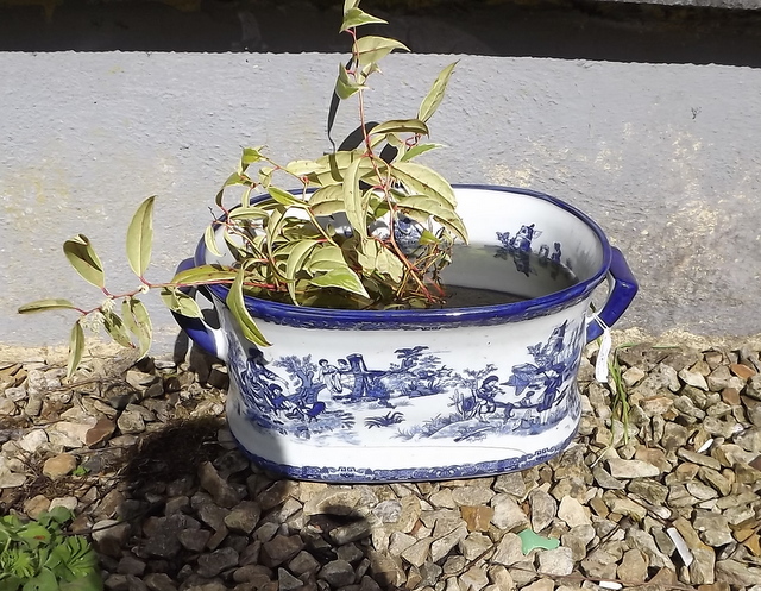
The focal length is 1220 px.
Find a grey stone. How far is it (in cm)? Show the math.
Location: (631, 469)
Opposite edges: (608, 466), (660, 471)
Apparent span = √((660 − 608)² + (471 − 466)²) = 52 px
Real span ≈ 5.4 cm
Depth = focal length × real span / apparent span = 1220 × 5.4 / 52 = 126.7 cm
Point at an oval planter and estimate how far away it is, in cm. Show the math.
Location: (429, 357)
Opposite edges: (233, 428), (633, 282)
Apparent span = √((633 − 233)² + (428 − 282)²) = 426 px
Real span ≈ 40.9 cm
Depth = focal length × real span / apparent span = 1220 × 40.9 / 426 = 117.1 cm
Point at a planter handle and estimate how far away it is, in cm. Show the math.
Location: (200, 325)
Opposite edges: (178, 264), (225, 362)
Apparent span = √((225 − 178)² + (362 − 264)²) = 109 px
Real span ≈ 10.7 cm
Depth = focal length × real span / apparent span = 1220 × 10.7 / 109 = 119.8 cm
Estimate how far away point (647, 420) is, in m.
1.325
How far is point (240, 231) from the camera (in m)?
1.201
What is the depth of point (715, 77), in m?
1.294
